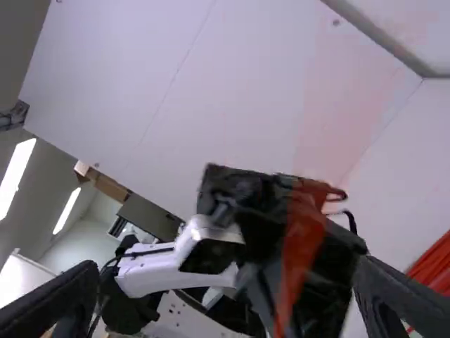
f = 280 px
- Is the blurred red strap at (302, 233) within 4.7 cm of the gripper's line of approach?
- no
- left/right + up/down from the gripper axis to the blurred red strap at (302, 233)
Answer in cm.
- You'd move 5.5 cm to the right and 5.4 cm down.
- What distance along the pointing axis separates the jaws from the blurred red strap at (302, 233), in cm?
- Something like 9.1 cm.
